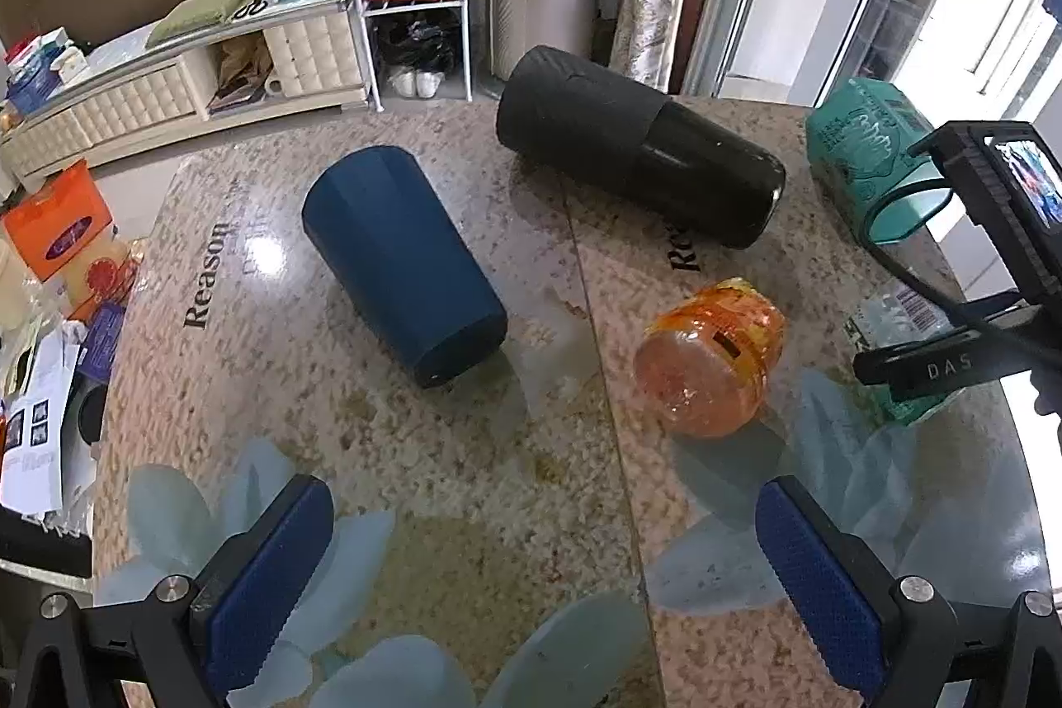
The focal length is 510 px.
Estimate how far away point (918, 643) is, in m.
0.05
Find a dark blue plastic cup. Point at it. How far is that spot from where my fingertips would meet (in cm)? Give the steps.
Where the fingertips would meet: at (551, 466), depth ~ 13.1 cm
Dark blue plastic cup: at (372, 212), depth ~ 22.7 cm
Forward = object depth - fingertip depth = 22.7 - 13.1 = 9.6 cm
Right of the fingertips ~ -8.6 cm
Down from the fingertips ~ -9.3 cm
Total distance = sqrt(forward**2 + right**2 + down**2) = sqrt(9.6**2 + (-8.6)**2 + (-9.3)**2) = 15.9 cm
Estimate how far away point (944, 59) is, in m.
1.10
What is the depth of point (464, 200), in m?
0.32
